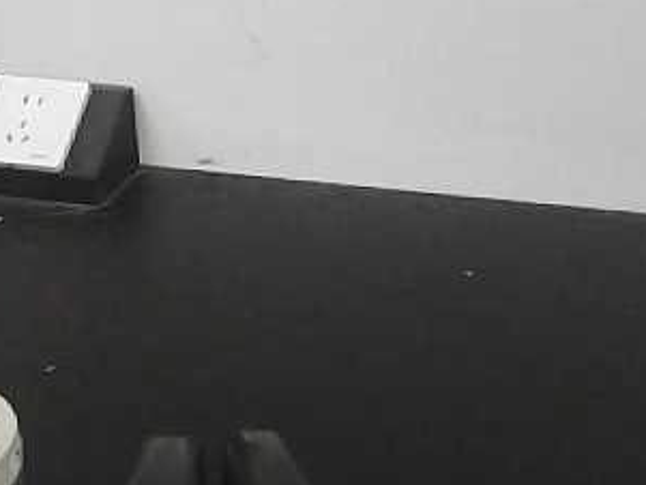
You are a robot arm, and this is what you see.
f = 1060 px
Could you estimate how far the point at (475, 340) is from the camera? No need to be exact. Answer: 64cm
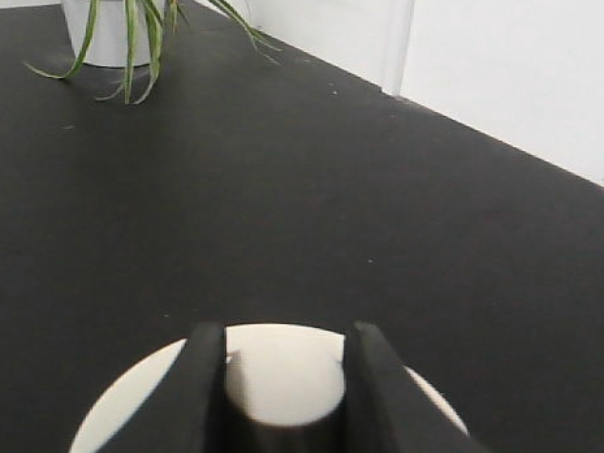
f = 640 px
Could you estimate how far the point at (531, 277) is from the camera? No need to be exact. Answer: 59cm
